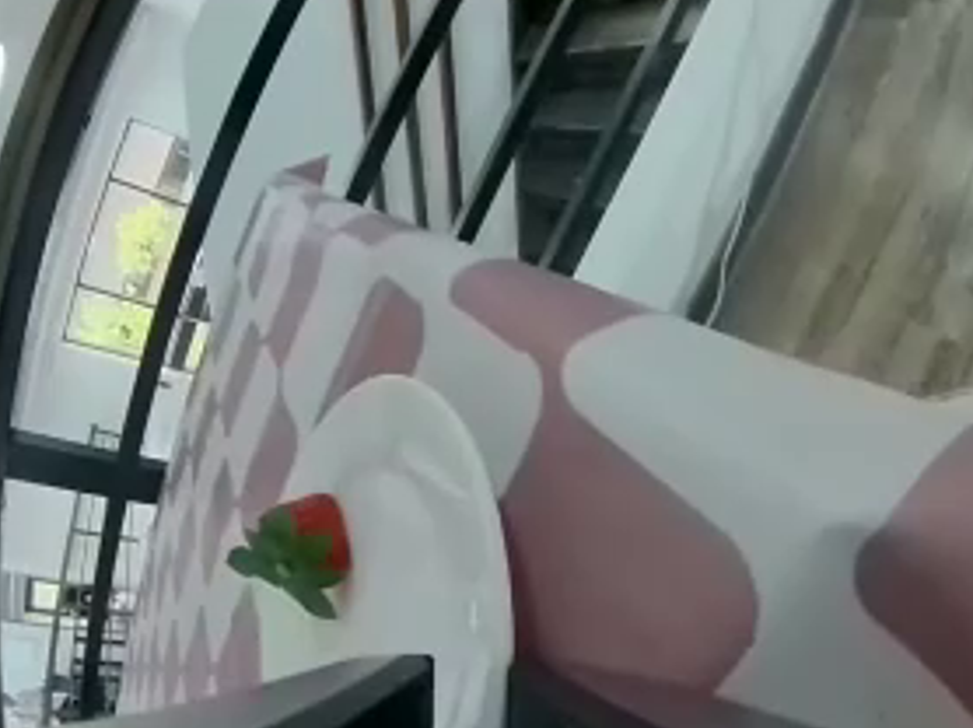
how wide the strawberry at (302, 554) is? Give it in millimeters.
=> ~34 millimeters
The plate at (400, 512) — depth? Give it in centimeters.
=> ~15.2 centimeters
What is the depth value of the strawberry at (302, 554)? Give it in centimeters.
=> ~16.0 centimeters
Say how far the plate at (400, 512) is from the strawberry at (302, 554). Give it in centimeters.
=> ~3.7 centimeters
